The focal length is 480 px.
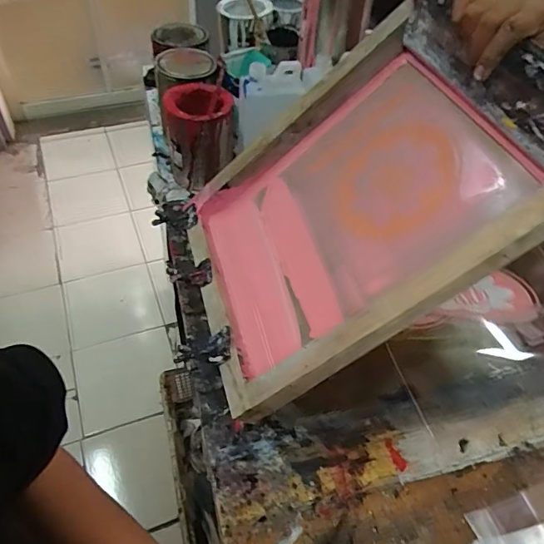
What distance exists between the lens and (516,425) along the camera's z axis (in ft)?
1.963

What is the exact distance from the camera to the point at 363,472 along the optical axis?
551 mm

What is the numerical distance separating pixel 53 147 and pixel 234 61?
203.5 cm

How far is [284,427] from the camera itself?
0.585 meters

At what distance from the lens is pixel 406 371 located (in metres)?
0.662

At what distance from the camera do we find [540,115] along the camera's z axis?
17.05 inches

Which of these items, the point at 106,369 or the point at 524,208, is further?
the point at 106,369

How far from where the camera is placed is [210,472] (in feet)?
1.790

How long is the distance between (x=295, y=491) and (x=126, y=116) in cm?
226.9

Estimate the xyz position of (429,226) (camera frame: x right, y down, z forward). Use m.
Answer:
(0.175, -0.050, 0.537)

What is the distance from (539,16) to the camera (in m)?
0.440

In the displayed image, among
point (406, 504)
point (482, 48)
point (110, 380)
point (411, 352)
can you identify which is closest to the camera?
point (482, 48)

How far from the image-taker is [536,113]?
1.432ft

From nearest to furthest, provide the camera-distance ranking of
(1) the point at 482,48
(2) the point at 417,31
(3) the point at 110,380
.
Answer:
1. (1) the point at 482,48
2. (2) the point at 417,31
3. (3) the point at 110,380

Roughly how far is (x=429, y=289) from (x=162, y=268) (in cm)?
147.2

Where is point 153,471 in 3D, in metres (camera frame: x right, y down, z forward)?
(-0.350, 0.589, 1.430)

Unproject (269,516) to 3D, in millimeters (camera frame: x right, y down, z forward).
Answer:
(-2, 261, 516)

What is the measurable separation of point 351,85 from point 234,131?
26.3cm

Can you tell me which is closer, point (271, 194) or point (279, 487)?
point (279, 487)

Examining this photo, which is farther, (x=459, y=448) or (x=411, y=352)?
(x=411, y=352)

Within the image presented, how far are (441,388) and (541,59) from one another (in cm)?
42.0

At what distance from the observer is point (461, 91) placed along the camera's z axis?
52.3 centimetres

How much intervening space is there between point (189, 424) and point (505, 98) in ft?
3.859
